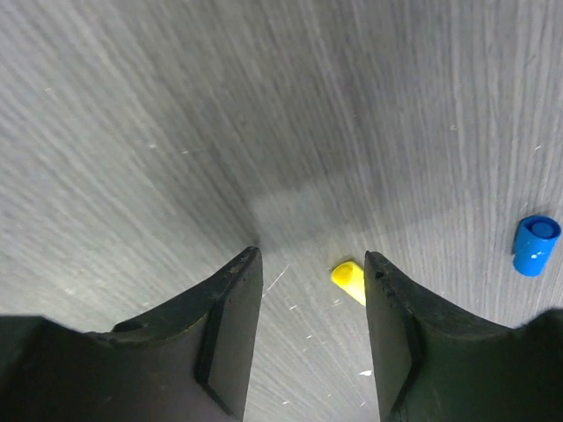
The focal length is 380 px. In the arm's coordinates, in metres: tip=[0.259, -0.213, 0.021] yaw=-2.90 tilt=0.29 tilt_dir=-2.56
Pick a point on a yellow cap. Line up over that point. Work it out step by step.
Yellow cap: at (347, 276)
Spot straight below the gripper: (305, 242)
Error right in the picture ≈ 0.017 m
Error up in the picture ≈ -0.022 m
Picture right, in the arm's axes = (cos(yaw), sin(yaw)) = (cos(-2.90), sin(-2.90)) = (-0.971, -0.239)
Picture up, in the arm's axes = (-sin(yaw), cos(yaw)) = (0.239, -0.971)
Move = error right × picture right + error up × picture up = 0.017 × (-0.971, -0.239) + (-0.022) × (0.239, -0.971) = (-0.022, 0.017) m
New position = tip + move = (0.259, -0.213) + (-0.022, 0.017) = (0.237, -0.196) m
Length of the move = √((-0.022)² + 0.017²) = 0.028 m
Lined up to begin with (within 0.02 m)? 0.028 ≥ 0.02, so no
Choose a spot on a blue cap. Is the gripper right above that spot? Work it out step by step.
Blue cap: at (538, 230)
Spot straight below the gripper: (305, 242)
Error right in the picture ≈ 0.107 m
Error up in the picture ≈ -0.011 m (measured parallel to the ground, though from here the point appears above the landing spot)
Picture right, in the arm's axes = (cos(yaw), sin(yaw)) = (cos(-2.90), sin(-2.90)) = (-0.971, -0.239)
Picture up, in the arm's axes = (-sin(yaw), cos(yaw)) = (0.239, -0.971)
Move = error right × picture right + error up × picture up = 0.107 × (-0.971, -0.239) + (-0.011) × (0.239, -0.971) = (-0.107, -0.015) m
New position = tip + move = (0.259, -0.213) + (-0.107, -0.015) = (0.152, -0.228) m
Length of the move = √((-0.107)² + (-0.015)²) = 0.108 m
Lined up (within 0.02 m)? 0.108 ≥ 0.02, so no
